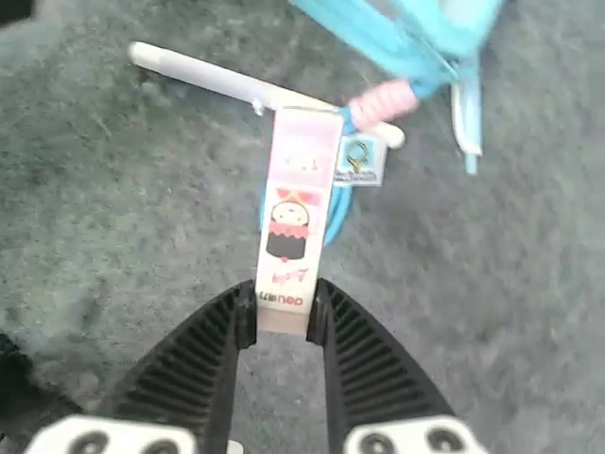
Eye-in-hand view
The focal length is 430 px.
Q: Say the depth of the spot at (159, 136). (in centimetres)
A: around 22.1 cm
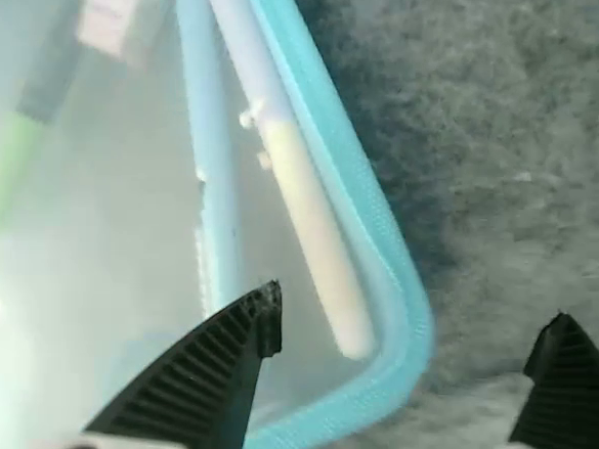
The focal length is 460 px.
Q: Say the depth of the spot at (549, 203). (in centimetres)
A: around 13.3 cm
